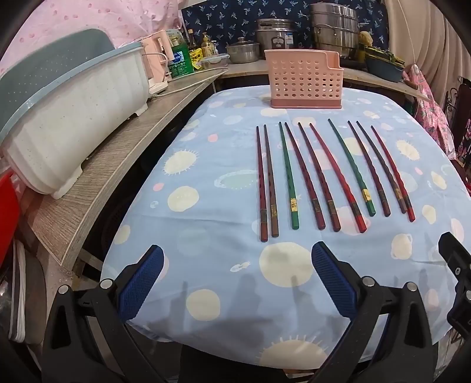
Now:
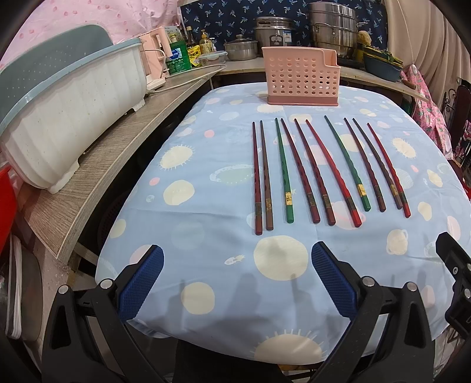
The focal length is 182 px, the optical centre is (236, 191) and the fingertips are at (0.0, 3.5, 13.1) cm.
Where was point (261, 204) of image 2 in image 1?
[267, 210]
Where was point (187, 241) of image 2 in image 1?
[192, 246]
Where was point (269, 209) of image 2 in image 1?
[274, 215]
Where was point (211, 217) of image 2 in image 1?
[216, 223]
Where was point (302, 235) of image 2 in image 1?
[307, 241]
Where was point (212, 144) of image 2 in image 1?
[216, 149]
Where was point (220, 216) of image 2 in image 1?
[225, 223]
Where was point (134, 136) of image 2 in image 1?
[138, 141]
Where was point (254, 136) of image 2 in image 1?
[258, 141]
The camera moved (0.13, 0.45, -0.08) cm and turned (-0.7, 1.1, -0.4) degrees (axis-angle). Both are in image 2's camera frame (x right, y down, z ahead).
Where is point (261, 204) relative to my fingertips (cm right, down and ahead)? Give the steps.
Same point in image 1: (267, 210)
Lens distortion: small
Without the rotation = (267, 210) rotated by (0.7, -1.1, 0.4) degrees = (263, 208)
Disparity in y = 208 - 204 = 4 px, too small to triangulate
Depth by eye ≈ 21.5 cm
Right of the camera = (x - centre x) * depth / focal length = (261 - 236) * 21.5 / 182 = 3.0 cm
Down from the camera = (y - centre y) * depth / focal length = (204 - 191) * 21.5 / 182 = 1.5 cm
From the fingertips = (right, down, depth) - fingertips = (3.0, 1.5, 21.5) - (0.0, 3.5, 13.1) = (3.0, -2.0, 8.4) cm
Would closing now pinch that exact spot? no
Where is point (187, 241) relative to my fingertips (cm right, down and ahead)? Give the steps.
Same point in image 1: (192, 246)
Lens distortion: small
Without the rotation = (192, 246) rotated by (0.7, -1.1, 0.4) degrees = (188, 244)
Disparity in y = 244 - 241 = 3 px, too small to triangulate
Depth by eye ≈ 19.4 cm
Right of the camera ≈ -5.5 cm
Down from the camera ≈ 5.6 cm
From the fingertips = (right, down, depth) - fingertips = (-5.5, 5.6, 19.4) - (0.0, 3.5, 13.1) = (-5.5, 2.1, 6.3) cm
Would closing now pinch that exact spot? no
